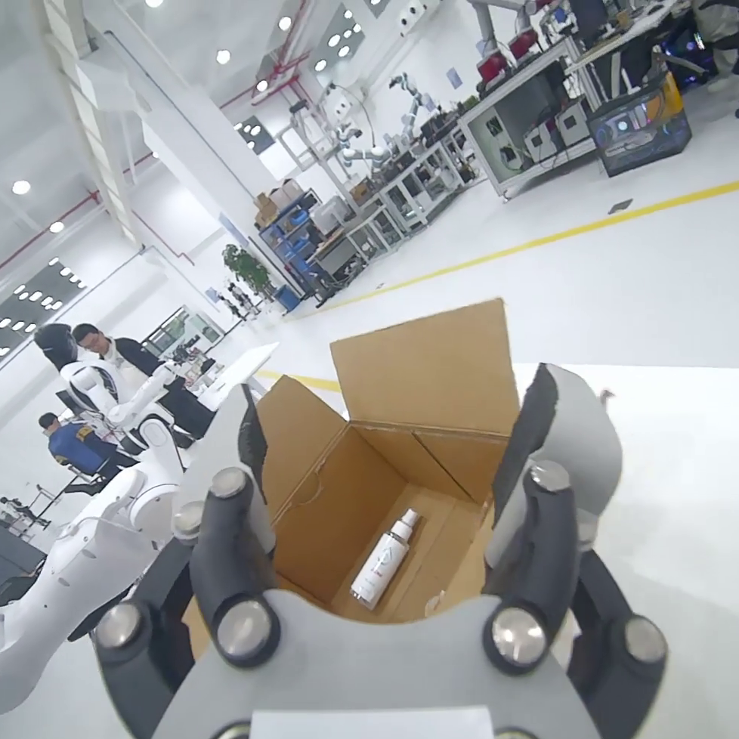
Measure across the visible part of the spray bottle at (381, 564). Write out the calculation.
True size ≈ 13.5 cm
Endpoints: (359, 601), (415, 511)
Apparent size = √((415 − 359)² + (601 − 511)²) = 106 px
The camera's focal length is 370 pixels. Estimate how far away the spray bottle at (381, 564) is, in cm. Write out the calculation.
Distance from the camera = focal length × true size ÷ apparent size = 370 × 13.5 ÷ 106 = 47.1 cm
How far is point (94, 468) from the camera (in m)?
3.623
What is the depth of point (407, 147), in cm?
491.6
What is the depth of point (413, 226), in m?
5.275
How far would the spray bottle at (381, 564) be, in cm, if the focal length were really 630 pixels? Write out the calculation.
Distance from the camera = focal length × true size ÷ apparent size = 630 × 13.5 ÷ 106 = 80.2 cm
